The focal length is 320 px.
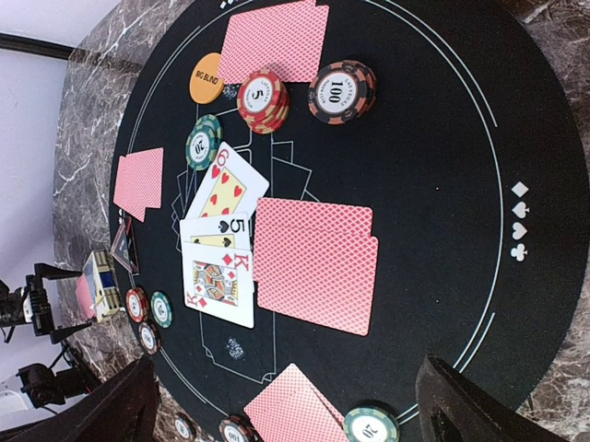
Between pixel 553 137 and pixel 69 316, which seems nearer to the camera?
pixel 553 137

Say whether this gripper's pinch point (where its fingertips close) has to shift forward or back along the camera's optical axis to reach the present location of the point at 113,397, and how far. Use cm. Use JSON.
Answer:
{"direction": "back", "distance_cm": 2.7}

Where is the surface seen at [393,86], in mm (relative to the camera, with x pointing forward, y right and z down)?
(170, 64, -81)

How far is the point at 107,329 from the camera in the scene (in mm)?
429

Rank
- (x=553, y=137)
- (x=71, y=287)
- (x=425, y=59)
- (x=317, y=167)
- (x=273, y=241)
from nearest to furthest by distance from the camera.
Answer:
1. (x=553, y=137)
2. (x=425, y=59)
3. (x=317, y=167)
4. (x=273, y=241)
5. (x=71, y=287)

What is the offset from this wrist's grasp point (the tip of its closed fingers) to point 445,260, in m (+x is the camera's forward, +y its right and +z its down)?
(0.064, 0.087, -0.031)

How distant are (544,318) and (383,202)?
11.5 centimetres

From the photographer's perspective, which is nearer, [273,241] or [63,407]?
[273,241]

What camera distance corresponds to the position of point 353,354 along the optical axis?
0.191 metres

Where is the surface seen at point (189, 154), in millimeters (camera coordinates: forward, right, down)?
(268, -86, -60)

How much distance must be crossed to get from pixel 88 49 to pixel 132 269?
477mm

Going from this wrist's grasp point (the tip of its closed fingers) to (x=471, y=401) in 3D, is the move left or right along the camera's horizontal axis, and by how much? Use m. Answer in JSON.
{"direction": "right", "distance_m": 0.047}

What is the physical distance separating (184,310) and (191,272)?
0.044 m

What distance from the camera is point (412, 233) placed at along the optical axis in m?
0.169

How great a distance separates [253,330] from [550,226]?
217 millimetres

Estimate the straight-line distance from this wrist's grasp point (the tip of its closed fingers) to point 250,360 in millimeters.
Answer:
166

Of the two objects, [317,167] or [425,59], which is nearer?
[425,59]

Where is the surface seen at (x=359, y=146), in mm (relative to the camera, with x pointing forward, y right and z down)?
(185, 45, -45)

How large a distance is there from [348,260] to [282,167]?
0.259 ft

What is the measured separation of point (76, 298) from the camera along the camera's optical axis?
52.1 centimetres

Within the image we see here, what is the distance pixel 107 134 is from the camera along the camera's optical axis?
1.305 ft

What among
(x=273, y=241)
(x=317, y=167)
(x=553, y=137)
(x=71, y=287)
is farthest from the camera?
(x=71, y=287)

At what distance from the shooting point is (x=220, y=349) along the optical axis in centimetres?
26.4

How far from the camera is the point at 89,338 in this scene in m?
0.494

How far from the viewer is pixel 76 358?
1.820ft

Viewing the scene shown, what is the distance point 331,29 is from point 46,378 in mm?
713

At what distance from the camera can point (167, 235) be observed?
30.3 centimetres
